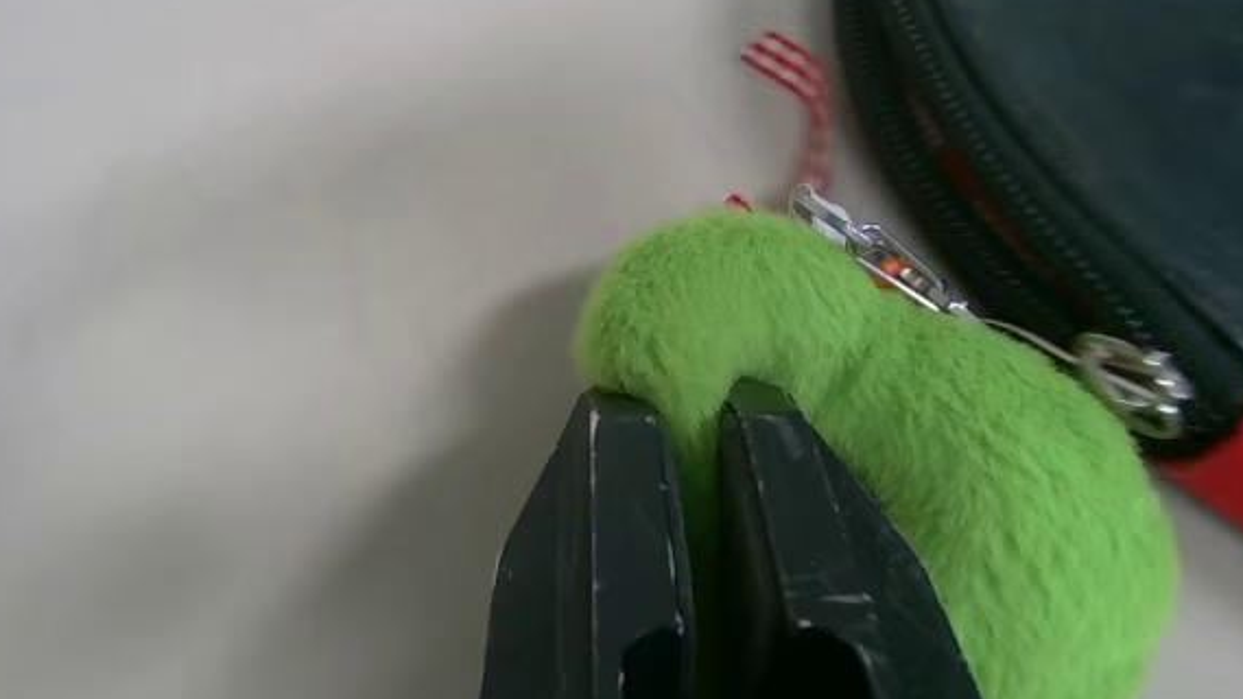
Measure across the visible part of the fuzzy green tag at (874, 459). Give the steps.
Physical size ≈ 6.9 cm
Endpoints: (595, 284), (1158, 637)
Size in the image = √((1158 − 595)² + (637 − 284)²) = 665 px
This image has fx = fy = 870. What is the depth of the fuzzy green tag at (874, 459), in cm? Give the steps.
Distance = focal length × physical size / size in the image = 870 × 6.9 / 665 = 9.0 cm
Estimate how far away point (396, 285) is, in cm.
12.0
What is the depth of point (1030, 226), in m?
0.110
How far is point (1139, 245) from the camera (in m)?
0.104
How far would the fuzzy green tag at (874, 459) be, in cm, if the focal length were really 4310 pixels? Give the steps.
Distance = focal length × physical size / size in the image = 4310 × 6.9 / 665 = 44.7 cm
